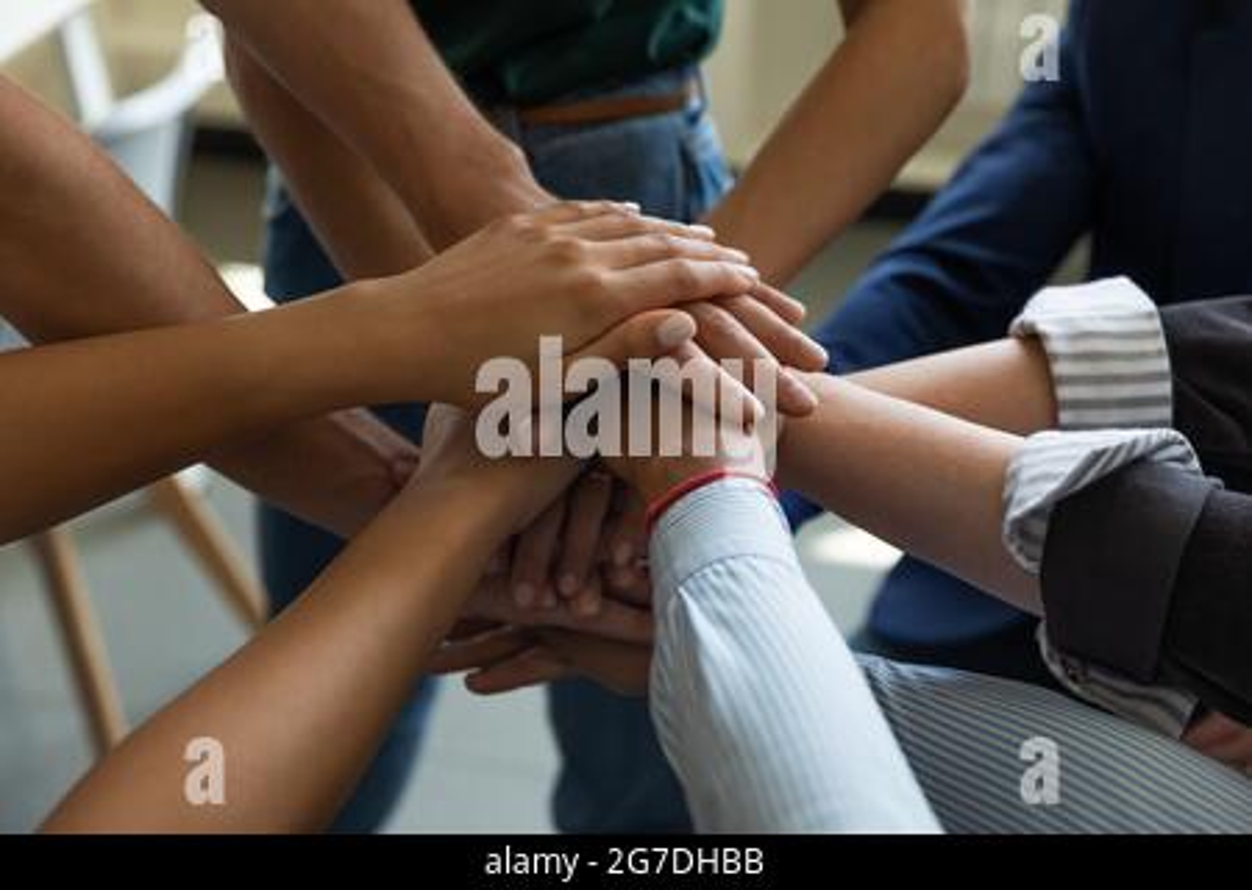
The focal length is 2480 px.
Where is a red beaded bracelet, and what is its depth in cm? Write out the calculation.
Position in the image: (702, 485)
Edges: (649, 507), (772, 479)
Span in the image = √((772 - 649)² + (507 - 479)²) = 126 px
Actual span ≈ 6.0 cm
Depth = focal length · actual span / span in the image = 2480 · 6.0 / 126 = 118.1 cm
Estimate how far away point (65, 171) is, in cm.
123.3
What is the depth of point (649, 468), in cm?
123.5
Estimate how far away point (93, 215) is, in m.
1.249
